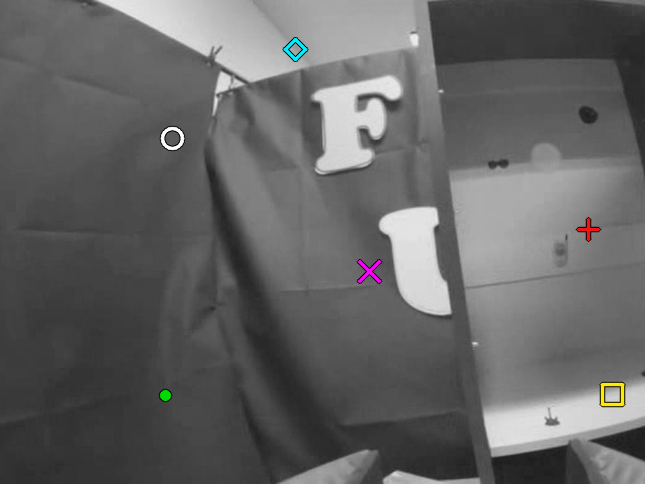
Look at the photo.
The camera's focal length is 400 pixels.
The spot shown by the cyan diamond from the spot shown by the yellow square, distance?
Somewhere around 3.124 m.

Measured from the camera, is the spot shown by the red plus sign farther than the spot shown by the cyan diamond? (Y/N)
N

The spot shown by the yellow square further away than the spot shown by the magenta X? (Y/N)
N

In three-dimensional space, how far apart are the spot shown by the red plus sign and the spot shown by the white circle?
approx 1.077 m

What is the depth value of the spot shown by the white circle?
About 1.058 m from the camera.

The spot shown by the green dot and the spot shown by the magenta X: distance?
I get 0.627 m.

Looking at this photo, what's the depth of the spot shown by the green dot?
I'd say 0.821 m.

